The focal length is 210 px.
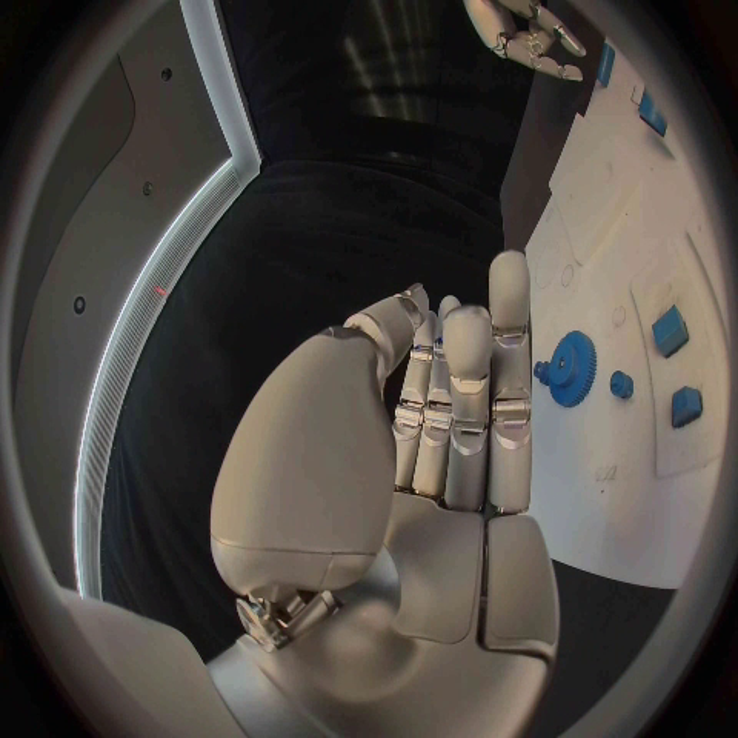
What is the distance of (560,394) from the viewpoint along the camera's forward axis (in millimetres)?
160

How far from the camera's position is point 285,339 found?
0.649 metres

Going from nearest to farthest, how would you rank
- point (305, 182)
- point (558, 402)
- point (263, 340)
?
point (558, 402) → point (263, 340) → point (305, 182)

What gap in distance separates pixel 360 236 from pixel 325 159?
0.593 metres

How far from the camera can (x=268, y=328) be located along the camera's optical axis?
2.175ft

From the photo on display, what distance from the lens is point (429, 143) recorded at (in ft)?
2.492

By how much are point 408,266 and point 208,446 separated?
851mm

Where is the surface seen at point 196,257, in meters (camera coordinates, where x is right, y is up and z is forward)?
(-0.920, 0.470, 0.805)

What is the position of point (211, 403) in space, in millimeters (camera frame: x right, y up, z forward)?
(-556, -91, 597)

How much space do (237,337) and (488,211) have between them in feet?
3.726

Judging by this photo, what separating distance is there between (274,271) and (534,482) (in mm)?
883

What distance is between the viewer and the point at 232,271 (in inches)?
29.49

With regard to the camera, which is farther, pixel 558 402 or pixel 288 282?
pixel 288 282

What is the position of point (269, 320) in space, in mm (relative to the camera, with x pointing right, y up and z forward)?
(-357, 138, 671)

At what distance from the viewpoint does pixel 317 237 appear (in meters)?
0.765

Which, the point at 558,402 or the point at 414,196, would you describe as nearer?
the point at 558,402

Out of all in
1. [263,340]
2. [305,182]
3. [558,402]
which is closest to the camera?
[558,402]

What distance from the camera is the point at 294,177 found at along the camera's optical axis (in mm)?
909

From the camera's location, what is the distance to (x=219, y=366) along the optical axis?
2.073 feet

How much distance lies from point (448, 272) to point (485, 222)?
0.337m

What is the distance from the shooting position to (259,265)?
746 mm

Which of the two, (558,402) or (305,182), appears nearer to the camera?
(558,402)

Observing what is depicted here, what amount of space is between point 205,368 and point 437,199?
1107 millimetres
